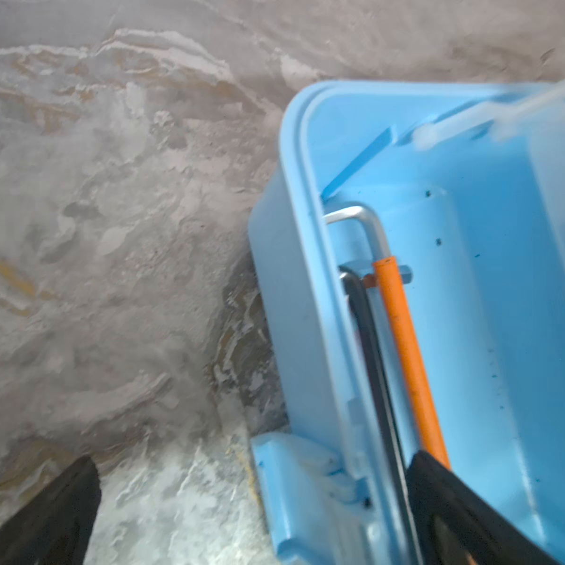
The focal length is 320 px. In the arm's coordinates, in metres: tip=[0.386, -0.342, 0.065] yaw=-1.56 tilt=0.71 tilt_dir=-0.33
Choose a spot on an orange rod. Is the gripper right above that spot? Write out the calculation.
Orange rod: pixel (384, 265)
Spot straight below the gripper: (217, 434)
Error right in the image ≈ 0.079 m
Error up in the image ≈ 0.073 m
Image right, in the arm's axes = (cos(yaw), sin(yaw)) = (cos(-1.56), sin(-1.56)) = (0.011, -1.000)
Image up, in the arm's axes = (-sin(yaw), cos(yaw)) = (1.000, 0.011)
Move = error right × image right + error up × image up = 0.079 × (0.011, -1.000) + 0.073 × (1.000, 0.011) = (0.074, -0.078) m
Target = tip + move = (0.386, -0.342) + (0.074, -0.078) = (0.460, -0.420) m
Length of the move = √(0.074² + (-0.078)²) = 0.108 m
Lined up (within 0.02 m)? 0.108 ≥ 0.02, so no
